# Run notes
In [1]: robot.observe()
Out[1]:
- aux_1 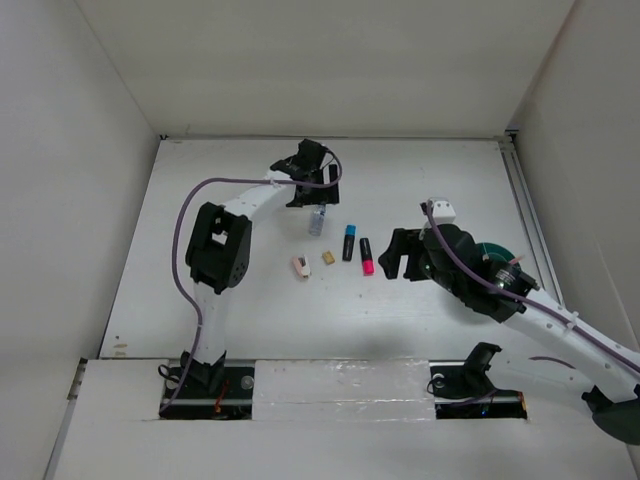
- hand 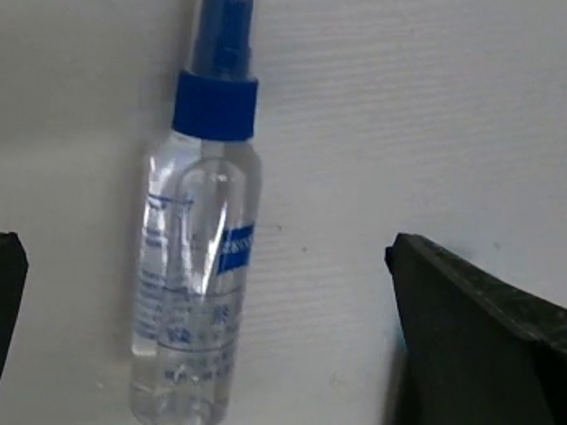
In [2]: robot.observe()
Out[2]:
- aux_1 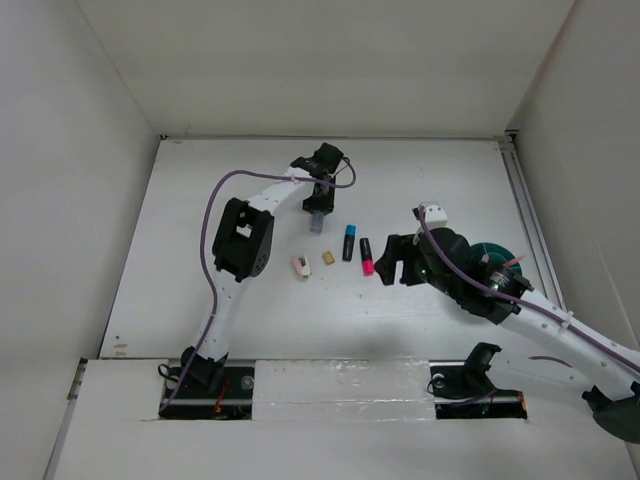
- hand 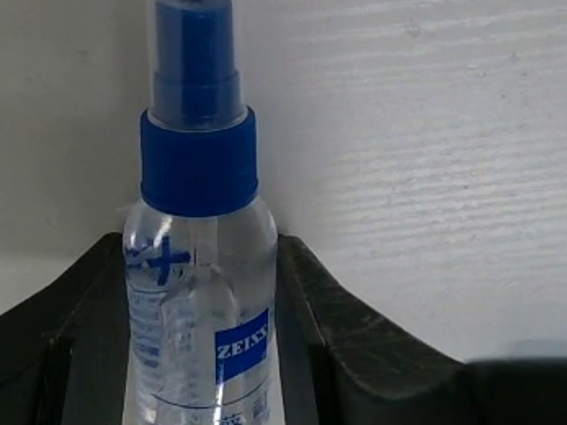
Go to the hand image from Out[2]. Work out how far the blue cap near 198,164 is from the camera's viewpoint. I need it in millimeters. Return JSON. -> {"result_mm": 112}
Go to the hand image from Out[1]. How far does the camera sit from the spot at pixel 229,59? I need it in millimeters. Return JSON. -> {"result_mm": 162}
